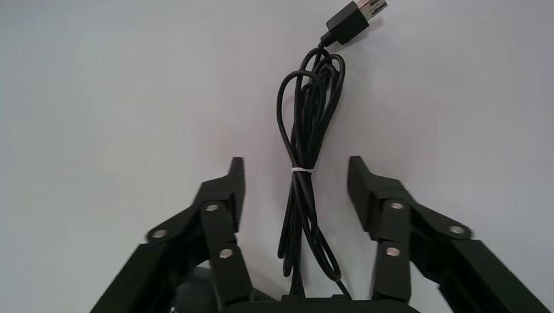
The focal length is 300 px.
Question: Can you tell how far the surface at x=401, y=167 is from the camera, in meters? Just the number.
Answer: 0.191

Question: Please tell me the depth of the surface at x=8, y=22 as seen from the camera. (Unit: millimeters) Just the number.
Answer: 270

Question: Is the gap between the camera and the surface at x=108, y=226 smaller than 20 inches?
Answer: yes

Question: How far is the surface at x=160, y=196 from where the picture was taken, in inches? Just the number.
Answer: 9.3

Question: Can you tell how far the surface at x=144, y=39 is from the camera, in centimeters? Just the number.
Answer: 23.2

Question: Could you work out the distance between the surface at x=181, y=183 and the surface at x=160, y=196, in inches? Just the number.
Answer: 0.9

